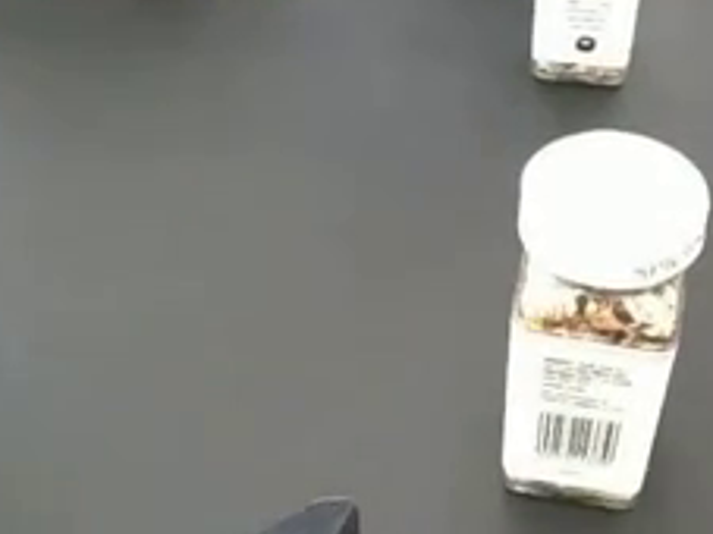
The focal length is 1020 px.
Is the spot at x=620, y=504 or the spot at x=1, y=365 the nearer one?
the spot at x=620, y=504
Checking: how far is the spot at x=431, y=356 from the spot at x=620, y=504? Give it in millimetres. A rough figure will do.
approx. 85 millimetres
If I drew a straight line from the spot at x=73, y=146 to the spot at x=127, y=529, how long would it be? Give it in millimetres. A rough figure will do.
approx. 186 millimetres
